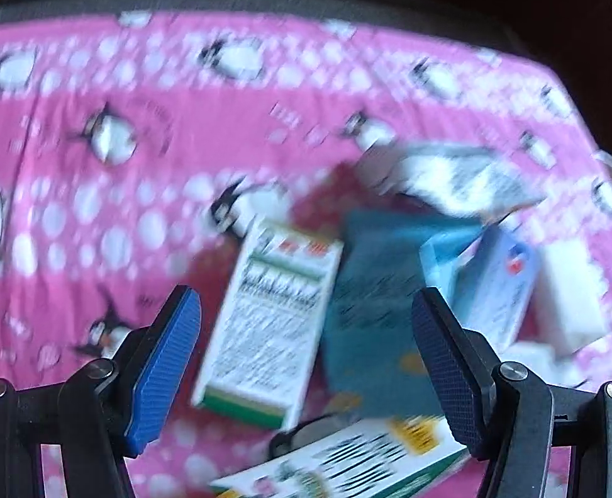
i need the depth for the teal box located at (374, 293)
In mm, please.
I'd say 193 mm.
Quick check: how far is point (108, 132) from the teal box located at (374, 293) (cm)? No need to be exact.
They're about 20 cm apart.
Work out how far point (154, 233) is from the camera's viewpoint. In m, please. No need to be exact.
Point (154, 233) sits about 0.22 m away.
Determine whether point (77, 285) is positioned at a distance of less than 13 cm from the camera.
No.
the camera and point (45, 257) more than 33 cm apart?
No.
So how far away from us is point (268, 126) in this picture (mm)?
It's about 264 mm away.
